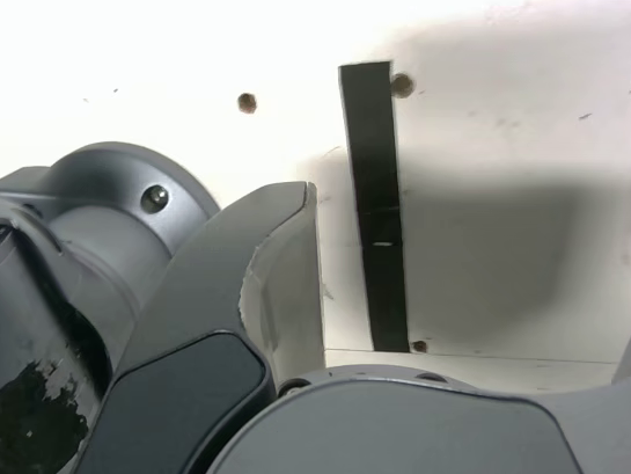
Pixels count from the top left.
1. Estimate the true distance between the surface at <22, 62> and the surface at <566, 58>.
0.224 m
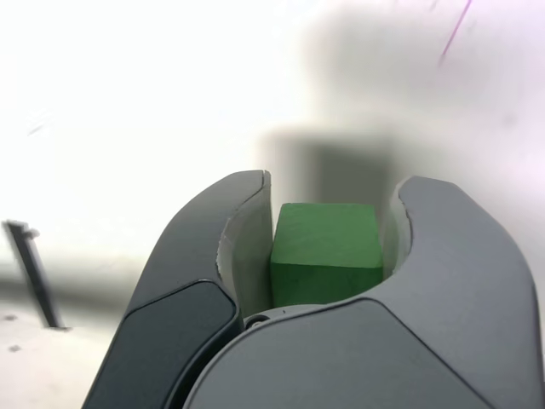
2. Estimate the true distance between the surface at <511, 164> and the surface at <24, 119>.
0.324 m
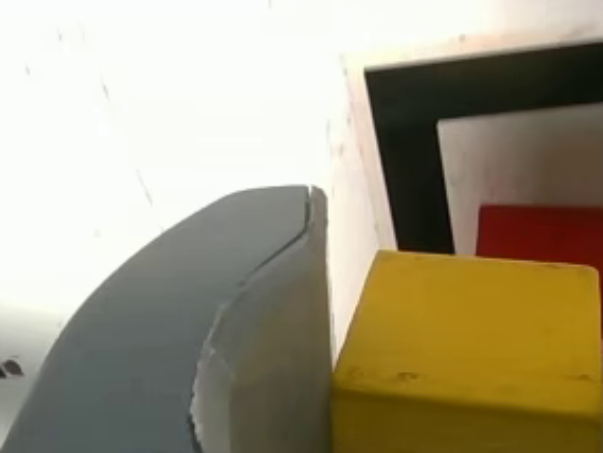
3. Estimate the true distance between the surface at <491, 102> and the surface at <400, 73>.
0.026 m
